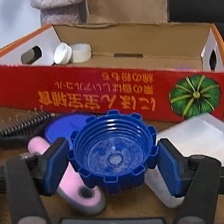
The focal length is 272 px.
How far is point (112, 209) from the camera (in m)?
0.21
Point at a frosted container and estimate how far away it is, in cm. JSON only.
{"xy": [204, 141], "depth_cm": 22.1}
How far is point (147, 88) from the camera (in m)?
0.31
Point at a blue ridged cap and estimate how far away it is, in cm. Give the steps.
Pixel: (112, 150)
Endpoints: (70, 163), (155, 141)
Apparent span = sqrt((155 - 70)^2 + (163 - 141)^2) = 88 px
Physical span ≈ 4.4 cm
Depth = focal length * physical span / apparent span = 272 * 4.4 / 88 = 13.6 cm
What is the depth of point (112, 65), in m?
0.50
